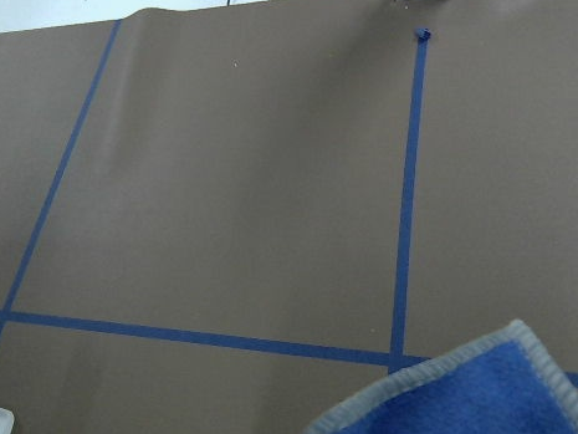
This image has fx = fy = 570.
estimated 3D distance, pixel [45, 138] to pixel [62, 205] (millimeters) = 112
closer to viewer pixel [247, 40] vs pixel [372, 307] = pixel [372, 307]
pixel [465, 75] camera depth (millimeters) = 540
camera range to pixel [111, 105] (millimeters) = 681
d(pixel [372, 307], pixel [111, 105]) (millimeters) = 407
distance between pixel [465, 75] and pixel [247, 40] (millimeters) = 252
